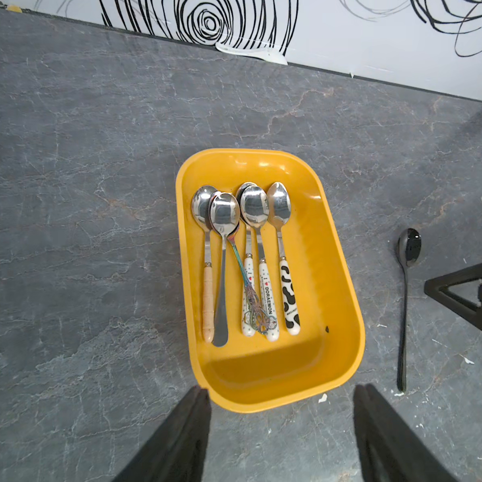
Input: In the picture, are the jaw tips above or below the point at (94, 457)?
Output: above
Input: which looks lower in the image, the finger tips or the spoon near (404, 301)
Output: the finger tips
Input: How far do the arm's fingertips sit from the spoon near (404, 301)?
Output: 33.0 cm
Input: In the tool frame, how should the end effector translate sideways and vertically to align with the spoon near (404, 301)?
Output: right by 17.2 cm, down by 14.9 cm
